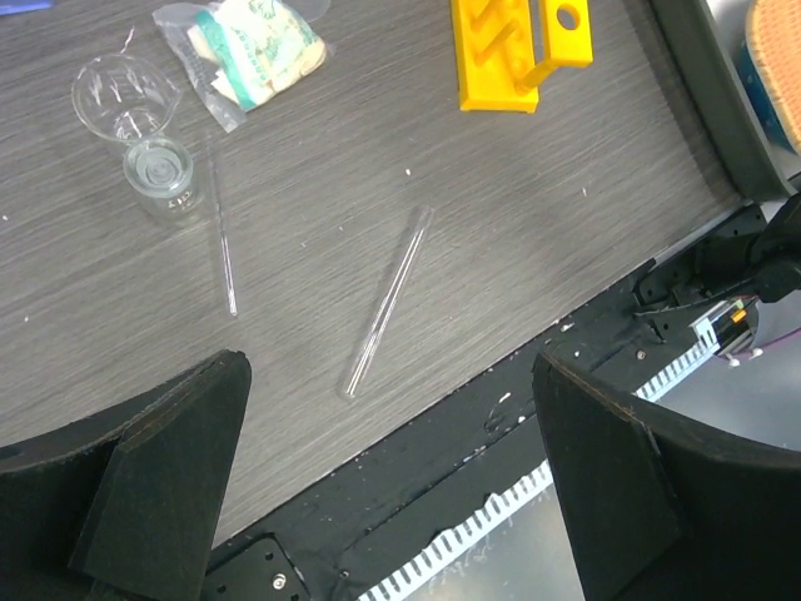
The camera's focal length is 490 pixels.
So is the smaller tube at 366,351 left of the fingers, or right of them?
Left, as far as I can tell.
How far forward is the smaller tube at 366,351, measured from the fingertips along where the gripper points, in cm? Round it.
I'd say 15 centimetres.
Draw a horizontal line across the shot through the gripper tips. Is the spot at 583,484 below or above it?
In the shot, the spot at 583,484 is below the gripper tips.
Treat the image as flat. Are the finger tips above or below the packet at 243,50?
The finger tips appear below the packet at 243,50 in the image.
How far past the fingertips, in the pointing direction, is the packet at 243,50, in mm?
About 306 millimetres, forward only.
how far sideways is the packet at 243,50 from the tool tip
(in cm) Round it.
Approximately 12 centimetres left.
